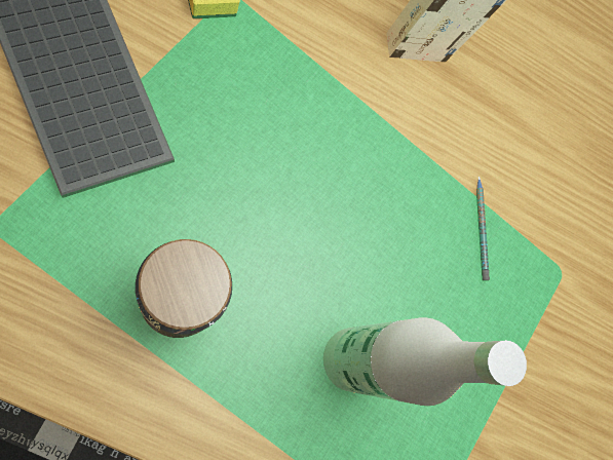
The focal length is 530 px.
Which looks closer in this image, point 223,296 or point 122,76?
point 223,296

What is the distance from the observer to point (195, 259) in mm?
478

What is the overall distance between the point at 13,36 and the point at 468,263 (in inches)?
24.41

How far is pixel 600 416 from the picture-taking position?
71.6 centimetres

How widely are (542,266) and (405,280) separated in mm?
215

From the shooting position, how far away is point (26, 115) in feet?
1.978

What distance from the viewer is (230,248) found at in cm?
63.0

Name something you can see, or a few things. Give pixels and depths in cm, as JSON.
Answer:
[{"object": "pen", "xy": [483, 232], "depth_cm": 71.8}, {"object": "bottle", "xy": [417, 361], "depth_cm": 43.0}, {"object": "jar", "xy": [183, 288], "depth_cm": 47.0}]

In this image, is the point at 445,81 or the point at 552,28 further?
the point at 552,28

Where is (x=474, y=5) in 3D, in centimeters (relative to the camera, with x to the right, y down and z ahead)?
(20.6, -27.4, 64.8)

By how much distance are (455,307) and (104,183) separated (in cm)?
46.1

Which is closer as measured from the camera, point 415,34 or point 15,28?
point 15,28

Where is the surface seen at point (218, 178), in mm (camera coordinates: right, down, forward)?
(-108, -63, 645)

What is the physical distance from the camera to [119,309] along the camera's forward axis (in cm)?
58.2

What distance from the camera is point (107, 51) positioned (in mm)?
626

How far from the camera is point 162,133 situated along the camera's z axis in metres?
0.625

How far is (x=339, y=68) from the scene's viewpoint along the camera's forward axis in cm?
72.8

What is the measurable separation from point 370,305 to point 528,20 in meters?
0.539
